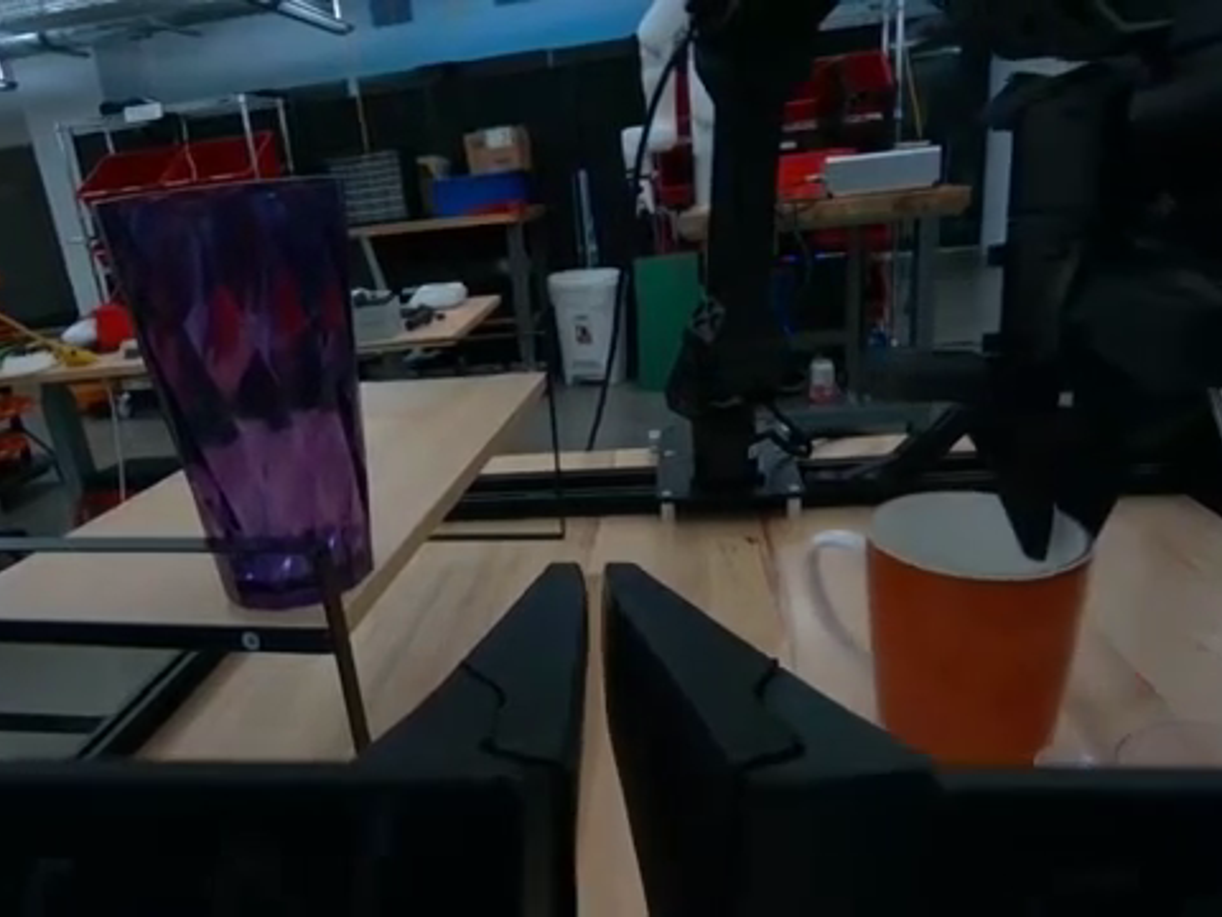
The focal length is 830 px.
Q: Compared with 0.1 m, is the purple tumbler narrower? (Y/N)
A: Y
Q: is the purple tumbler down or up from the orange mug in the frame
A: up
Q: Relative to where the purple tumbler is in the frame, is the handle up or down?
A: down
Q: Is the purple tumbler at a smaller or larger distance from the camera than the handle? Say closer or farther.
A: closer
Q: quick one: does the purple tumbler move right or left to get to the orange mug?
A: right
